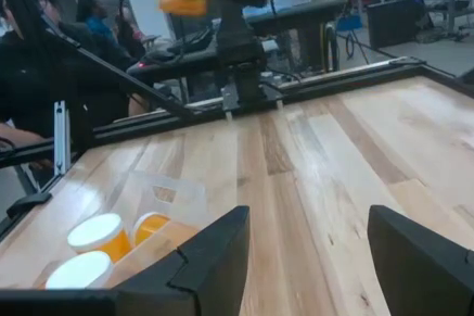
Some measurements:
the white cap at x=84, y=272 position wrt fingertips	left by 15.0 centimetres, then down by 10.9 centimetres, then forward by 11.2 centimetres
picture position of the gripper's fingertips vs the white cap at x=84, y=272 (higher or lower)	higher
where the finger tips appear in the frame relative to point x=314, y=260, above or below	above
